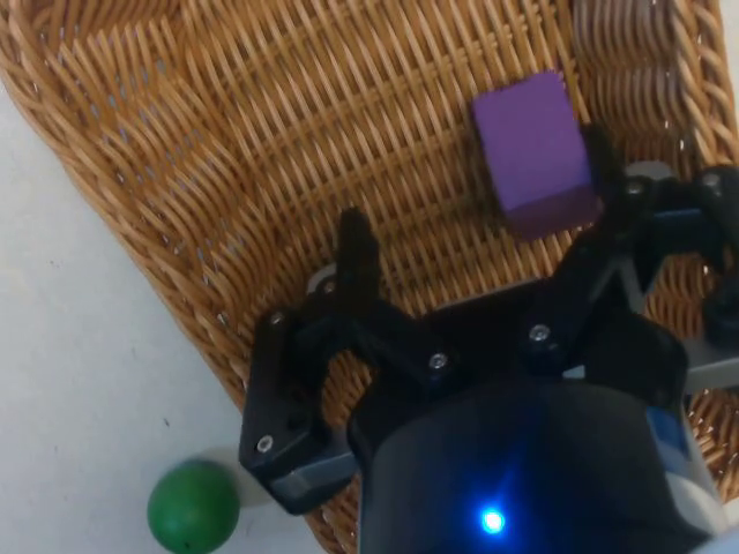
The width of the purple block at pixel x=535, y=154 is 1.2 in.
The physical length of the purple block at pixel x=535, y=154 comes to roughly 2.1 in.
